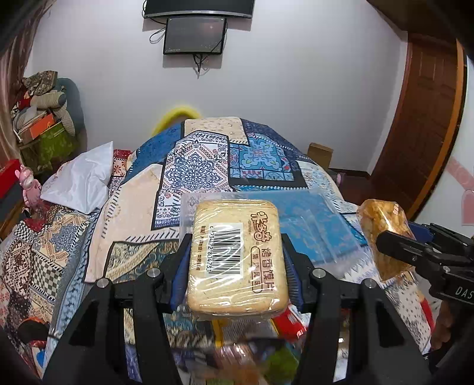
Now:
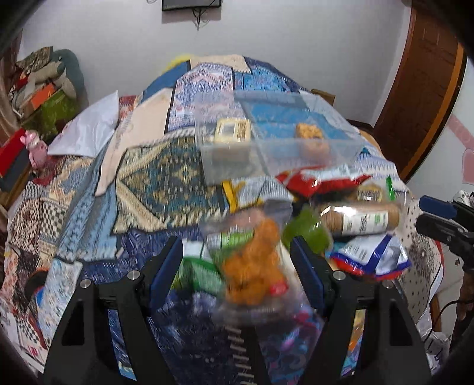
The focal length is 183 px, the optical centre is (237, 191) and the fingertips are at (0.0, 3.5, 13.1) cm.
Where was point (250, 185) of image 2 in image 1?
[235, 324]
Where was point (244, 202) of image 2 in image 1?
[229, 339]
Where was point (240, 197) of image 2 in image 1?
[225, 335]
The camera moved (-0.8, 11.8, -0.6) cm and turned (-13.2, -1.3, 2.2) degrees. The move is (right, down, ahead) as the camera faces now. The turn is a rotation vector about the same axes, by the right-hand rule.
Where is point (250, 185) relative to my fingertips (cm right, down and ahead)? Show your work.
Match in image 1: (235, 324)
Lens distortion: too large to triangulate
Estimated depth ≈ 20.9 cm
Right of the camera = (x - centre x) · depth / focal length = (250 - 237) · 20.9 / 183 = 1.5 cm
Down from the camera = (y - centre y) · depth / focal length = (185 - 191) · 20.9 / 183 = -0.7 cm
Offset = (right, down, depth) - fingertips = (1.5, -0.7, 20.9) - (0.0, 3.5, 13.1) = (1.5, -4.2, 7.8) cm
Is that point where the fingertips would close? no
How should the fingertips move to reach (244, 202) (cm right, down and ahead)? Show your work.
Match in image 1: (229, 339)
Lens distortion: too large to triangulate
Estimated depth ≈ 19.9 cm
Right of the camera = (x - centre x) · depth / focal length = (244 - 237) · 19.9 / 183 = 0.8 cm
Down from the camera = (y - centre y) · depth / focal length = (202 - 191) · 19.9 / 183 = 1.2 cm
Offset = (right, down, depth) - fingertips = (0.8, 1.2, 19.9) - (0.0, 3.5, 13.1) = (0.8, -2.3, 6.8) cm
Is that point where the fingertips would close? no
